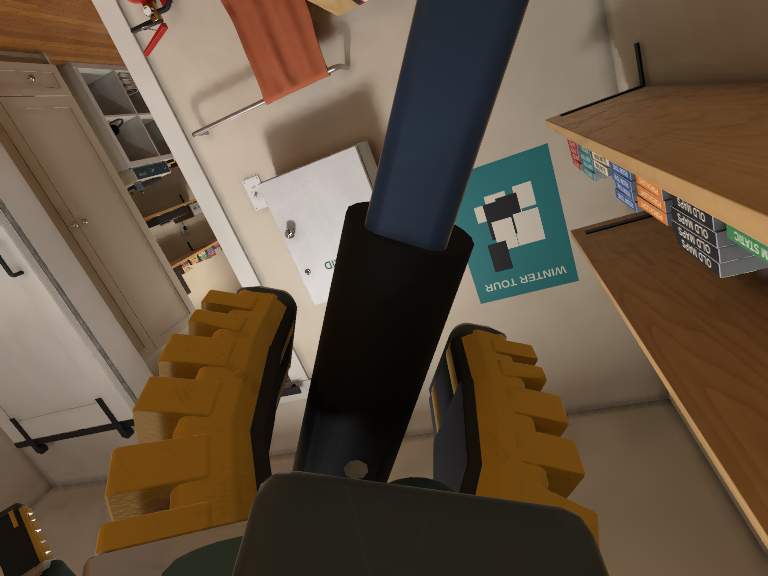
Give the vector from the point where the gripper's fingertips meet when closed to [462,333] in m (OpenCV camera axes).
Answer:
(0.029, -0.011, -0.002)

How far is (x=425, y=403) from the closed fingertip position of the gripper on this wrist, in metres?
1.75

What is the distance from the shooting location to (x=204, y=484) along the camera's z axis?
0.07 meters

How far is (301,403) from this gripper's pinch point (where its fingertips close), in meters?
1.92

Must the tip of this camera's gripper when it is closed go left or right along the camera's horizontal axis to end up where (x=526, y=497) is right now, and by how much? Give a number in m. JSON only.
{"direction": "right", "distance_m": 0.033}

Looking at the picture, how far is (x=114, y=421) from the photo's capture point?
2147mm

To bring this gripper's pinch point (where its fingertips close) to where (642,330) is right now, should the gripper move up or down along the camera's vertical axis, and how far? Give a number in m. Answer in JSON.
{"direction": "down", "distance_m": 0.047}

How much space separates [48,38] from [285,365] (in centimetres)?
353.4

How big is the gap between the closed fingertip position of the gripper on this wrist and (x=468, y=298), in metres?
1.47

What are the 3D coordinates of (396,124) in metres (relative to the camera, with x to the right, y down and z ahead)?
(0.002, -0.030, 0.077)

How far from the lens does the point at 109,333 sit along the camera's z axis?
2.11 m

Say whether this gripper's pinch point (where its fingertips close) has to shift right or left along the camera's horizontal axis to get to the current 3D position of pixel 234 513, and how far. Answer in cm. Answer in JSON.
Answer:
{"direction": "left", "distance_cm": 1.9}

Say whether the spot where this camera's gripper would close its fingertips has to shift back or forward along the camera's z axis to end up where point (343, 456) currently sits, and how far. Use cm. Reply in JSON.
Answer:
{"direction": "back", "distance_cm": 1.7}

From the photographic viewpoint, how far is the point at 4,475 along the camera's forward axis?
2.46m

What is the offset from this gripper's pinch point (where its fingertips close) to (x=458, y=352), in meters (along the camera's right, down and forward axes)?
(0.027, -0.006, -0.007)

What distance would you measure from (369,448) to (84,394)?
2.56 m

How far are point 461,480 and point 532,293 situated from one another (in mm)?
1502

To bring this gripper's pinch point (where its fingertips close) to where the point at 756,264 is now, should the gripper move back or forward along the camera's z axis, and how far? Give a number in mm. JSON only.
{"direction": "forward", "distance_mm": 284}

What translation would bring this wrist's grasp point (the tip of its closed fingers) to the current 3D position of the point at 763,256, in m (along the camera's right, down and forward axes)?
(0.305, -0.049, 0.206)

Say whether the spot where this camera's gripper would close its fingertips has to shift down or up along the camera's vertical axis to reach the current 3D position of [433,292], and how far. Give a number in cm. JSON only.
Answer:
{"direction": "up", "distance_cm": 2.3}
